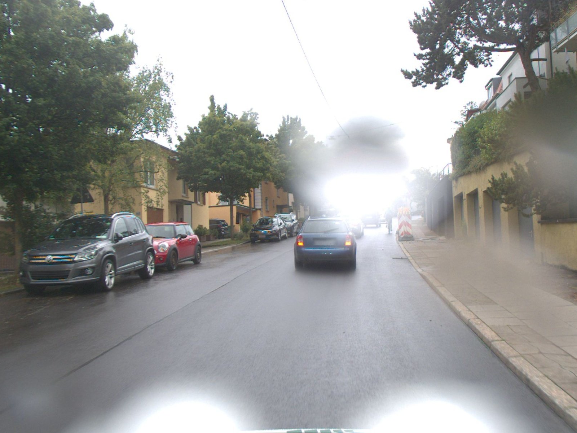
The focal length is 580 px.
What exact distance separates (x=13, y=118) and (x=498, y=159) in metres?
14.4

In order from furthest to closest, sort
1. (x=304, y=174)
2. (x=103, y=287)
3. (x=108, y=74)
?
(x=304, y=174) → (x=108, y=74) → (x=103, y=287)

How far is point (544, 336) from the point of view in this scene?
6.58 m

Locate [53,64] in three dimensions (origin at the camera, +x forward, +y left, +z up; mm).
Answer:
(14725, 5880, 3641)

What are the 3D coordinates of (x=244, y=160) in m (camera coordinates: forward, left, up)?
(35.01, 2.64, 3.22)

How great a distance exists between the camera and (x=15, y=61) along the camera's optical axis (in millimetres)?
12763

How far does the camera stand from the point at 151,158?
33.0 metres

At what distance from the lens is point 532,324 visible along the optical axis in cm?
720

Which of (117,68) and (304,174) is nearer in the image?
(117,68)

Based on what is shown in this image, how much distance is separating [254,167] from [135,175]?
8056 millimetres

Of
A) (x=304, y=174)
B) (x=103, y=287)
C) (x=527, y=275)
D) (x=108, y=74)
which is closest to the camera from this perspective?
(x=527, y=275)

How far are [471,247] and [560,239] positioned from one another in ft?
26.3

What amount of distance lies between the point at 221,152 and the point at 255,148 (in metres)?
2.08

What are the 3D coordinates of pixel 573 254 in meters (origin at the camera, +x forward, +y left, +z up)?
(12.28, -6.08, -0.78)

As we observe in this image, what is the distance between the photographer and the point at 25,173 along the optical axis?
14239 mm

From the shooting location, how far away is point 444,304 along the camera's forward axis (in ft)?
31.2

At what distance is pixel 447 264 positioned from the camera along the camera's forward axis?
15698 mm

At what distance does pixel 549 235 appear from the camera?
13.9 m

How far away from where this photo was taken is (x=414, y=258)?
18397 mm

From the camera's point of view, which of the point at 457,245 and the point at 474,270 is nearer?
the point at 474,270

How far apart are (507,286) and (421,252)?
9897mm

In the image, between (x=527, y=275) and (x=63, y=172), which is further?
(x=63, y=172)

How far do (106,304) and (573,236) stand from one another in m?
9.51
